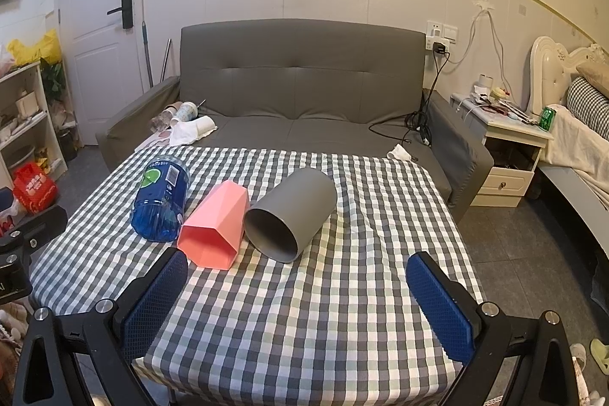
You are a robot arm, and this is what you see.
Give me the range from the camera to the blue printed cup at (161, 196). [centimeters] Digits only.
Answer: 26.9
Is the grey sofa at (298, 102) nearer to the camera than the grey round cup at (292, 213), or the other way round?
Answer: grey round cup
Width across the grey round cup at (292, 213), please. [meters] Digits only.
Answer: 0.066
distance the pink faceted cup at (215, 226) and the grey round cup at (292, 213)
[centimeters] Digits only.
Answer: 7.4
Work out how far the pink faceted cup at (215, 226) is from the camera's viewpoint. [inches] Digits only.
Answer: 9.3
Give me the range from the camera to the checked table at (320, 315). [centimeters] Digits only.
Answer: 22.2
